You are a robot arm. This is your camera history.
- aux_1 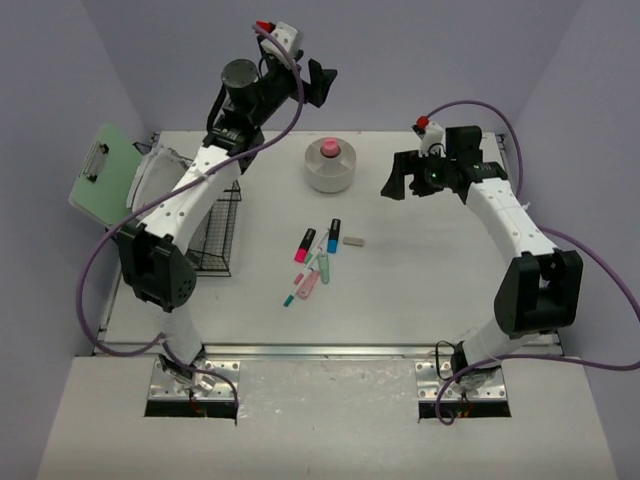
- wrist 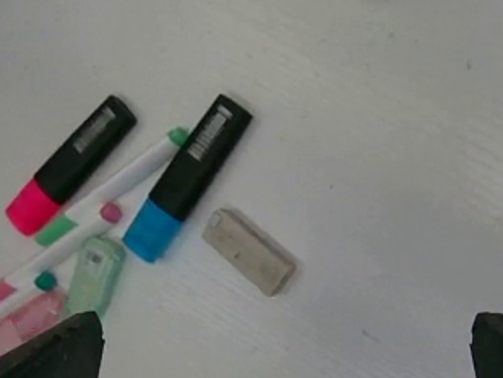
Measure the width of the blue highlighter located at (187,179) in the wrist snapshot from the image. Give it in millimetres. It's about 27 millimeters across.
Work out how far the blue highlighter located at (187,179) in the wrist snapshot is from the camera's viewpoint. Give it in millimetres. The depth is 358 millimeters.
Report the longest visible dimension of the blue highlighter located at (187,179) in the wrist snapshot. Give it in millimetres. Maybe 104 millimeters.
